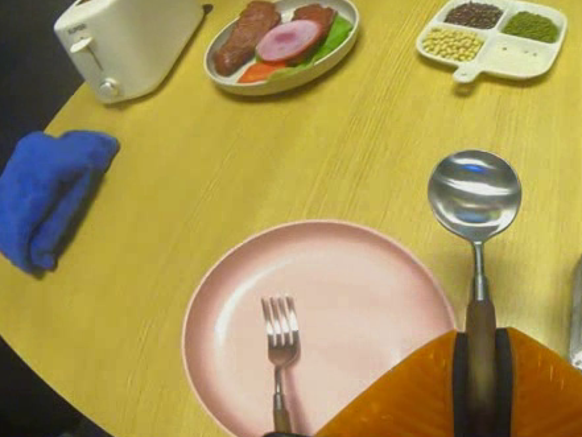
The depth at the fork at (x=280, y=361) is 302 millimeters.
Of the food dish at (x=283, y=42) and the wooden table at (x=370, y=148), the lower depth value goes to the wooden table.
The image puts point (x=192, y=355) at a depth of 306 millimeters.
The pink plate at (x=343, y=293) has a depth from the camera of 316 millimeters.
